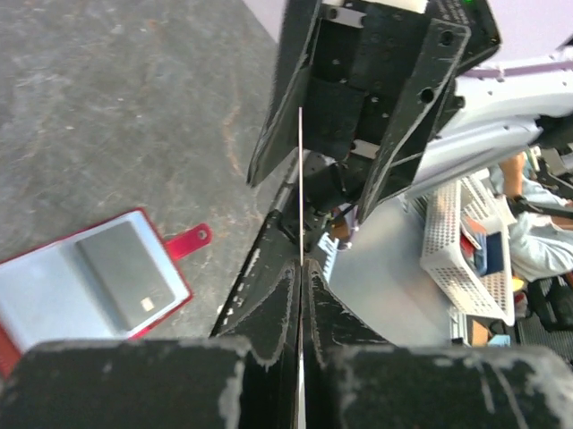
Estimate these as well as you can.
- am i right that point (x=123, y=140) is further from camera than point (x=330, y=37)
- Yes.
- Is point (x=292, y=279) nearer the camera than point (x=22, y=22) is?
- Yes.
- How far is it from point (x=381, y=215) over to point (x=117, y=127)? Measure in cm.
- ~52.8 cm.
